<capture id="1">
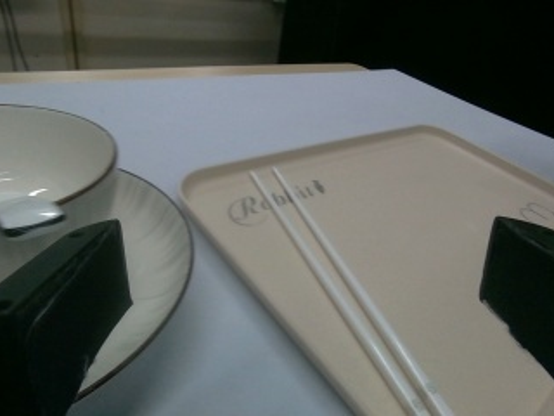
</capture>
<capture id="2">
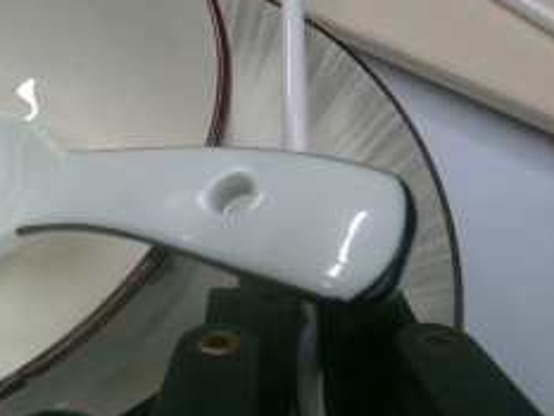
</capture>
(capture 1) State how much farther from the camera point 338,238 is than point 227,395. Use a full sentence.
The camera's distance to point 338,238 is greater than its distance to point 227,395 by 0.108 meters.

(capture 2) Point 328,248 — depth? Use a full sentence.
The estimated depth of point 328,248 from the camera is 0.056 meters.

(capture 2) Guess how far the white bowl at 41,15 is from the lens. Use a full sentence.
Looking through the camera, the white bowl at 41,15 is about 0.119 meters away.

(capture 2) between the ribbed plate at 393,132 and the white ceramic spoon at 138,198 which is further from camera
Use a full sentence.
In terms of distance to the camera, between the ribbed plate at 393,132 and the white ceramic spoon at 138,198 the larger belongs to the ribbed plate.

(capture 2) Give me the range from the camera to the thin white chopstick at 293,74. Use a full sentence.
The thin white chopstick at 293,74 sits 0.146 meters from the camera.

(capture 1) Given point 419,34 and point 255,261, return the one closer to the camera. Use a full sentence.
Out of point 419,34 and point 255,261, closest to the camera is point 255,261.

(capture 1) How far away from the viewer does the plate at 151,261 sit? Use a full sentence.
From where the picture was taken, the plate at 151,261 is about 0.212 meters away.

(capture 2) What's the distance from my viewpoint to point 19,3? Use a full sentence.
Point 19,3 lies at roughly 0.118 meters from the camera.

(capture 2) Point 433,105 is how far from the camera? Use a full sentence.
The estimated depth of point 433,105 from the camera is 0.175 meters.

